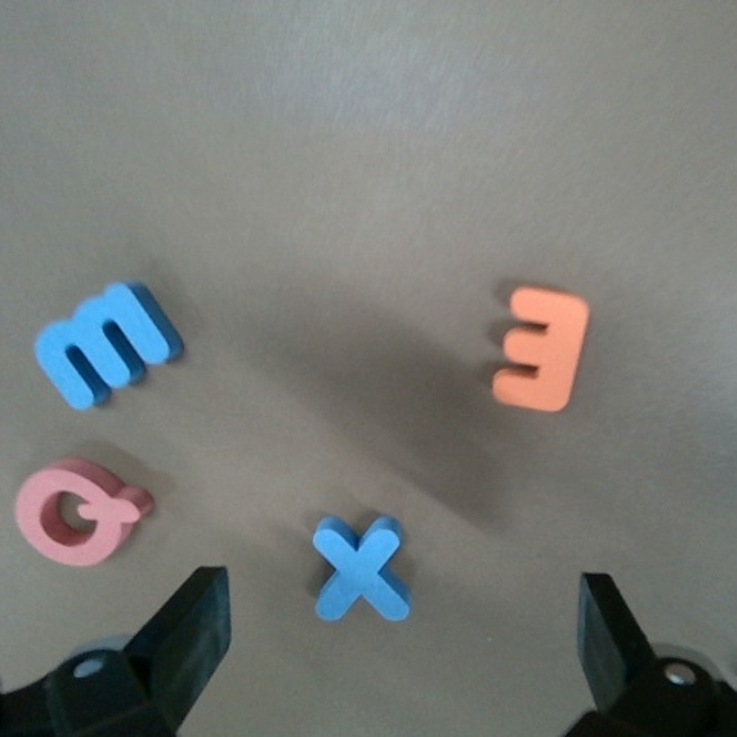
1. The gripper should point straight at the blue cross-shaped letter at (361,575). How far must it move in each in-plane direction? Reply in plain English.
Needs 14 mm to the left and 1 mm up to point at the blue cross-shaped letter at (361,575).
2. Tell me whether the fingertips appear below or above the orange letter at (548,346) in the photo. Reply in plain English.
The fingertips appear below the orange letter at (548,346) in the photo.
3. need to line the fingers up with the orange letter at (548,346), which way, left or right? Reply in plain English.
Confirmed: right.
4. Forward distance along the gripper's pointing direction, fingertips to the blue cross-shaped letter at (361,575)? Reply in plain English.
The blue cross-shaped letter at (361,575) is 15 mm ahead.
